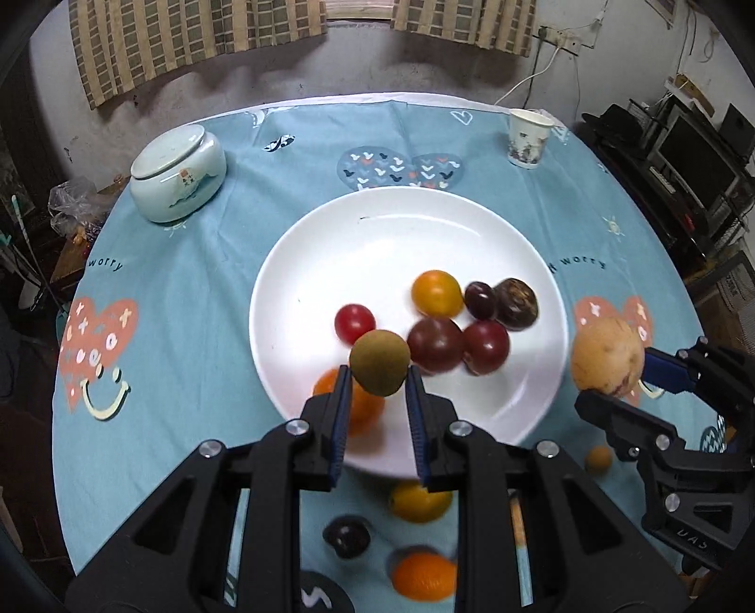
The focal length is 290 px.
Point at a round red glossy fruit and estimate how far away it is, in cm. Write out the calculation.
Location: (355, 320)
Endpoints: (336, 333), (369, 310)
Size in the image = √((369 - 336)² + (333 - 310)²) = 40 px
Real size ≈ 2.9 cm
Depth = focal length × real size / size in the image = 290 × 2.9 / 40 = 21.0 cm
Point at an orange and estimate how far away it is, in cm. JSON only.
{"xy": [368, 407], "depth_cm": 16.6}
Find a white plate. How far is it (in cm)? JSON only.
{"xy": [363, 247], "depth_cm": 26.8}
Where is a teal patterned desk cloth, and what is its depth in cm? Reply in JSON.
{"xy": [158, 320], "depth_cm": 21.9}
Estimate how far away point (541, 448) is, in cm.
6.3
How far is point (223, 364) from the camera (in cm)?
20.7
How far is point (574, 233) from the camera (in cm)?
30.6
